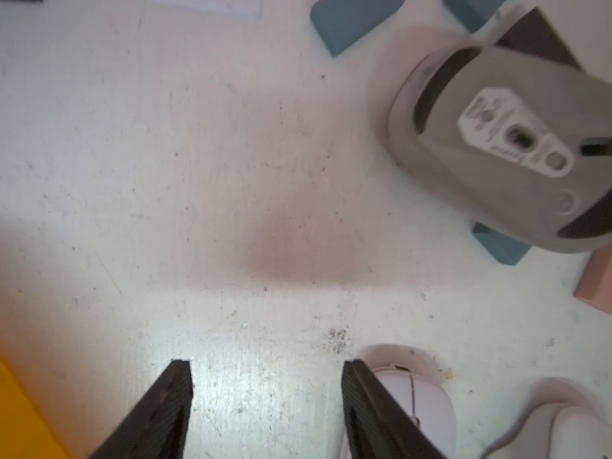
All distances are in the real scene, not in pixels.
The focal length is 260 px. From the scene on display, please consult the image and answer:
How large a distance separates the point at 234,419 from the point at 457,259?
159 millimetres

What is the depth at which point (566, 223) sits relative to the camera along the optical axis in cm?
13.2

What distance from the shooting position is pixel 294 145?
0.144 metres

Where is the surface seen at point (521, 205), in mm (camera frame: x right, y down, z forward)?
(96, -10, 131)

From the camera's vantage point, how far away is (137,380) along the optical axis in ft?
0.445

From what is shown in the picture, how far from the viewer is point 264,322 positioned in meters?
0.147

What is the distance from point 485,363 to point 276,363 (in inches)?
5.04

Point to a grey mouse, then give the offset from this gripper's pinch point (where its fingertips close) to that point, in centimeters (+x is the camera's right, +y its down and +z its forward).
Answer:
(512,131), offset (10.4, -9.2, 3.4)

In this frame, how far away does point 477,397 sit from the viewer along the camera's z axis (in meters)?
0.173

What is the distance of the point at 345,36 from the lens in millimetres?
143

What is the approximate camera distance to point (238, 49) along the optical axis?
13.6cm

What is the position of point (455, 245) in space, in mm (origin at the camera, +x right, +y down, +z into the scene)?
(86, 9, 165)

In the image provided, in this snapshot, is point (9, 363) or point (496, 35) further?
point (496, 35)

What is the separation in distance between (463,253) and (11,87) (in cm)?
26.5

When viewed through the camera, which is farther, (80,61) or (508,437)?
(508,437)

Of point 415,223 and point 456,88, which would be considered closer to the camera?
point 456,88

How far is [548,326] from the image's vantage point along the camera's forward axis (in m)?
0.178

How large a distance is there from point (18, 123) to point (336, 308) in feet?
0.652
